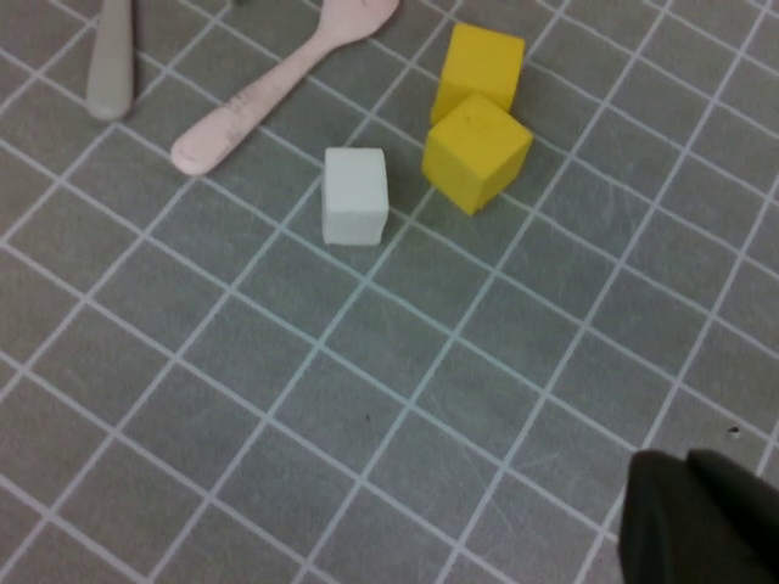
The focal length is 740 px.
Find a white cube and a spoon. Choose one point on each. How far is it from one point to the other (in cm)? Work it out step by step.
White cube: pixel (356, 197), depth ≈ 32.5 cm
Spoon: pixel (110, 82), depth ≈ 37.1 cm
Gap in the image plane ≈ 14.0 cm
Depth gap = 37.1 - 32.5 = 4.6 cm
Distance = √(gap in the image plane² + depth gap²) = √(14.0² + 4.6²) = 14.7 cm
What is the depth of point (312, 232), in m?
0.357
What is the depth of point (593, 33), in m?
0.422
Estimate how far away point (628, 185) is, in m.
0.387
